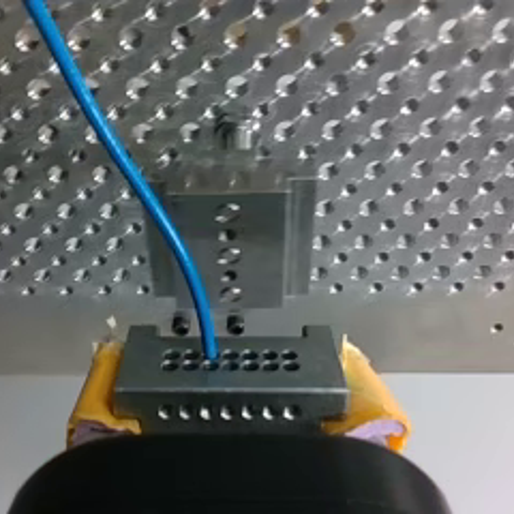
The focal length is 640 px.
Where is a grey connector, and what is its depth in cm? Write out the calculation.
Location: (232, 375)
Opposite edges: (114, 379), (345, 379)
Span in the image = 345 − 114 = 231 px
Real span ≈ 4.1 cm
Depth = focal length × real span / span in the image = 640 × 4.1 / 231 = 11.4 cm
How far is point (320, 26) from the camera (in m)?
0.24
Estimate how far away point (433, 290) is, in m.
0.33
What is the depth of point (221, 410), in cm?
11.3
